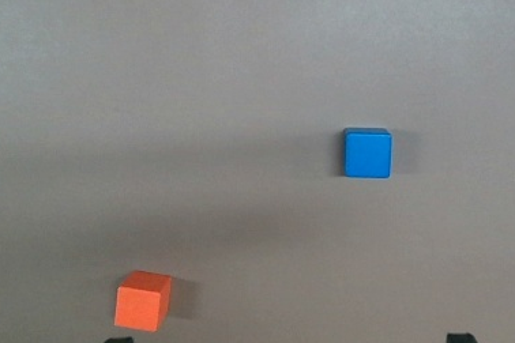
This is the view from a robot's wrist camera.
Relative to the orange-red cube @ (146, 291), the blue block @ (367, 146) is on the right in the image.
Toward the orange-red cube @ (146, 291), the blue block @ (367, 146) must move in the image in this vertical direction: down.
